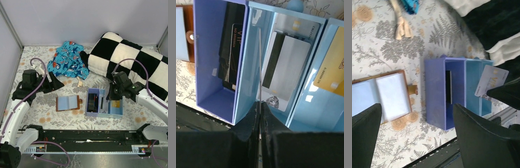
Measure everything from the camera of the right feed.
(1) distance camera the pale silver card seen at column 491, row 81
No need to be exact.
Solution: 39 cm
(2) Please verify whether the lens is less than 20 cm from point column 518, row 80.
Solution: nope
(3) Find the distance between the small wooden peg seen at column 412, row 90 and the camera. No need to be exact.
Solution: 36 cm
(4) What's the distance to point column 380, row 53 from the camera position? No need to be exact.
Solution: 30 cm
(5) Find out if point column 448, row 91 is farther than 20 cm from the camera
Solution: yep
